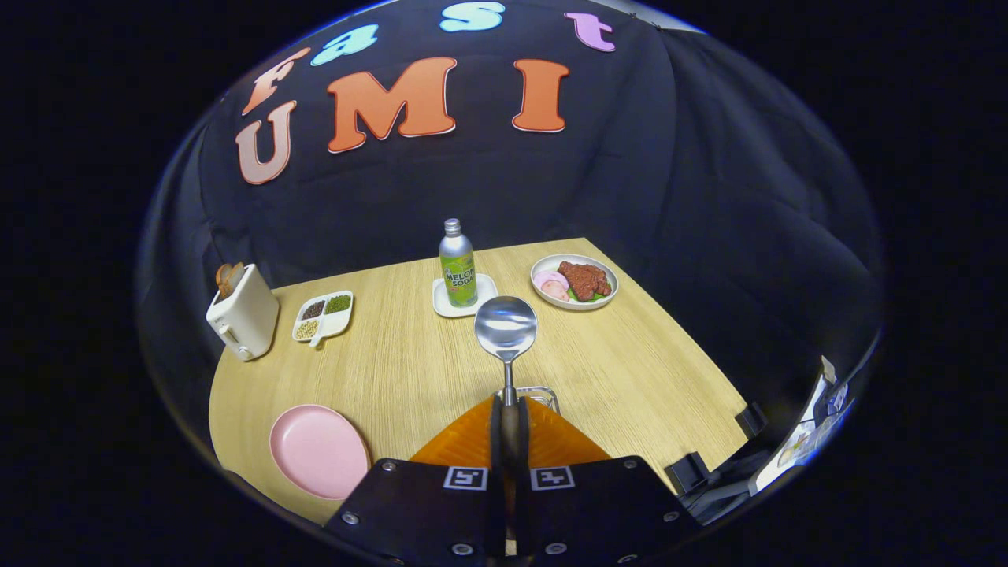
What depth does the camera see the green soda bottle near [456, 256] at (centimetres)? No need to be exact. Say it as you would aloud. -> Forty-four centimetres.
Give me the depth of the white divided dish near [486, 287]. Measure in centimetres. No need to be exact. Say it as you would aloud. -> Fifty-eight centimetres.
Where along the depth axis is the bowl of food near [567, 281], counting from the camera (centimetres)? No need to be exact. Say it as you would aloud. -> Fifty-six centimetres.
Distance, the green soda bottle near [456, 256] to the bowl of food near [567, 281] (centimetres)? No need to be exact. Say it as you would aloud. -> Twenty-six centimetres.
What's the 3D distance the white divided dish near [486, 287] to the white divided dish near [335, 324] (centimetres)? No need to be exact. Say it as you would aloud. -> Thirty-six centimetres.
